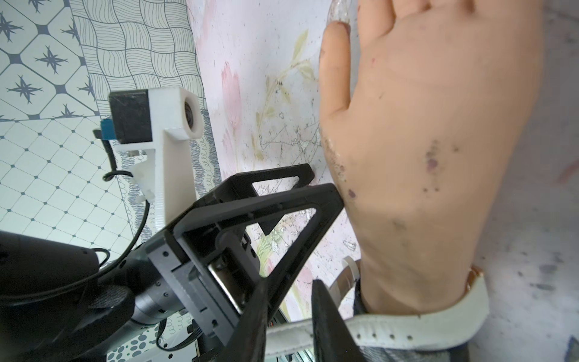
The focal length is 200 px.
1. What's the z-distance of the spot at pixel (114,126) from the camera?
Somewhere near 12.6 centimetres.
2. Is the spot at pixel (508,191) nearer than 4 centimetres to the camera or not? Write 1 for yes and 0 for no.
0
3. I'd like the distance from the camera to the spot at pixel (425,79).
It's 7.0 centimetres away.
